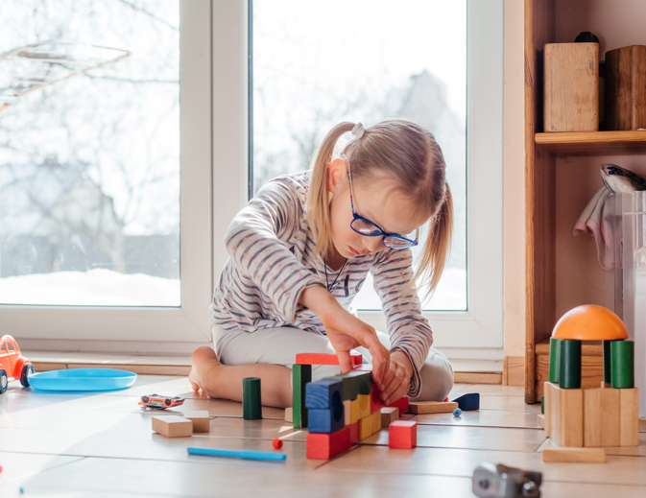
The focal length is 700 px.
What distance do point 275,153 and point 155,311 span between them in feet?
1.71

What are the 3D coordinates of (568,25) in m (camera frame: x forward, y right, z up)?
(1.52, 0.53, 0.48)

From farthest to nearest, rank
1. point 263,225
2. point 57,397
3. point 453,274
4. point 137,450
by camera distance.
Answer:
point 453,274 → point 57,397 → point 263,225 → point 137,450

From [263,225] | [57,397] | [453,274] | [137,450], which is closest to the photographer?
[137,450]

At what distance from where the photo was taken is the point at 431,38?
171 cm

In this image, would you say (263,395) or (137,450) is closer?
(137,450)

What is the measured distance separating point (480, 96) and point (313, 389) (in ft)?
3.53

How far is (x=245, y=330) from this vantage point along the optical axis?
137 cm

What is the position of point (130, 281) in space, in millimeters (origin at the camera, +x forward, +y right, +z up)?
(1904, -522, -88)

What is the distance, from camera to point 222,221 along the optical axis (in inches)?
71.9

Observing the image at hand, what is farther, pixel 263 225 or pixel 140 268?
pixel 140 268

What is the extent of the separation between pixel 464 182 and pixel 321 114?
405 mm

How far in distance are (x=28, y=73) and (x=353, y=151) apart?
4.06 feet

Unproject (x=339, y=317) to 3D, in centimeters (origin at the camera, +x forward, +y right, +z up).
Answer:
(91, 2, -9)

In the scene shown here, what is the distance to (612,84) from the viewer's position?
1.35 metres

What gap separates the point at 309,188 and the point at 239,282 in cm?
23

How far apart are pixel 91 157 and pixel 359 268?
0.97 metres

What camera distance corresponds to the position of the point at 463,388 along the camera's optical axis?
1.45 meters

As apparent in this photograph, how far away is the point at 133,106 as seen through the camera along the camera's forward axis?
6.29 feet

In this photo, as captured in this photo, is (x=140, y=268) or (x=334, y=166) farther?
(x=140, y=268)

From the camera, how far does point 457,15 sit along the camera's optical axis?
66.9 inches

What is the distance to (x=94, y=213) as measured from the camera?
193 centimetres

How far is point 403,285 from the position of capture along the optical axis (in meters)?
1.31
